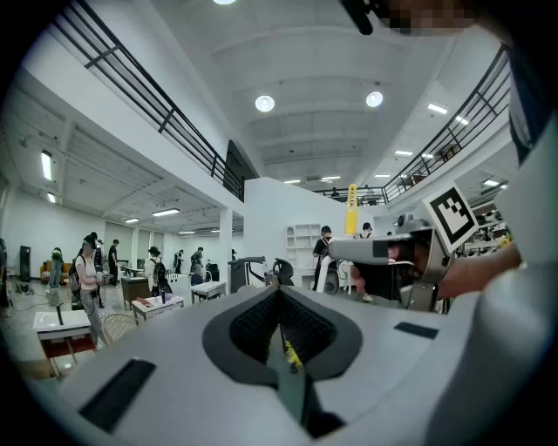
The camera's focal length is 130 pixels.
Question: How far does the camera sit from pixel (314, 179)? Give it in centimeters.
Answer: 802.1 centimeters.

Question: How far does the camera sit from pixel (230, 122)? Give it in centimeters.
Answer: 330.4 centimeters.

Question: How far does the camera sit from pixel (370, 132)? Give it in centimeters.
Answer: 457.3 centimeters.

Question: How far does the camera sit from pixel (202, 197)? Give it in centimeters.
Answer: 254.3 centimeters.

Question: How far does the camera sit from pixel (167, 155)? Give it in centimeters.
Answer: 147.1 centimeters.

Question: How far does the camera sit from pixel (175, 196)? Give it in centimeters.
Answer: 283.6 centimeters.

